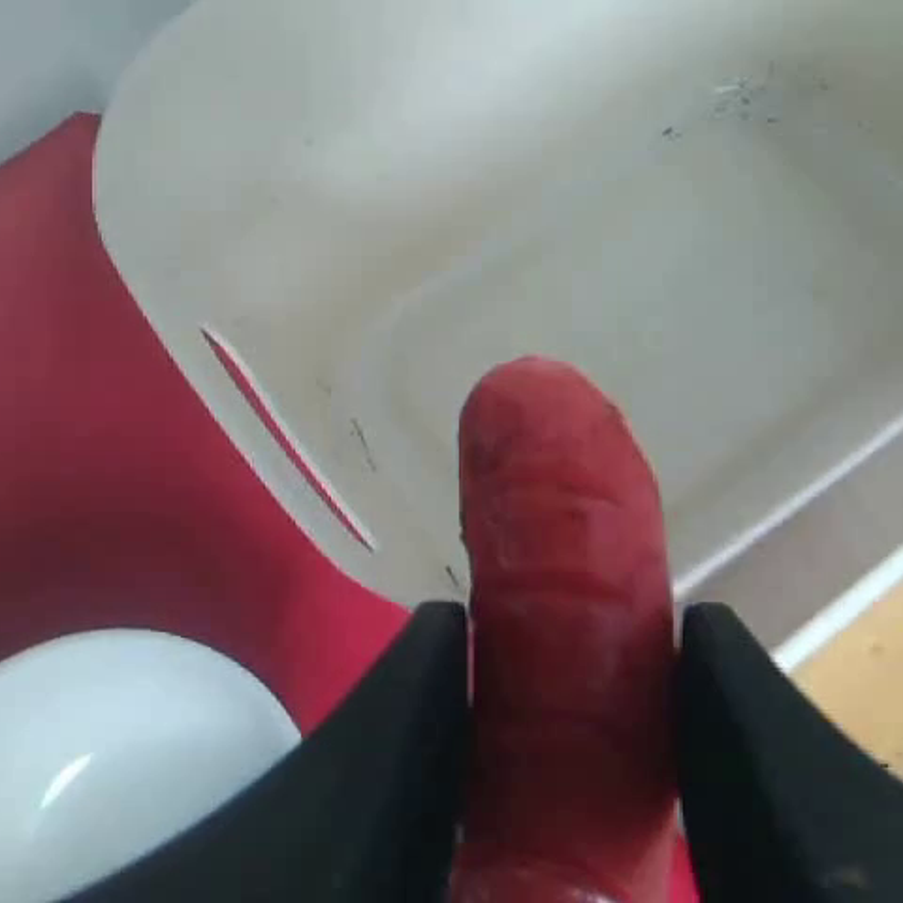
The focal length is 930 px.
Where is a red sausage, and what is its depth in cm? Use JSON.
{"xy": [586, 826], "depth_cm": 8.9}
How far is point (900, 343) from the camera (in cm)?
32.4
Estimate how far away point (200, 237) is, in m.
0.234
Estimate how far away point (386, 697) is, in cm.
8.8
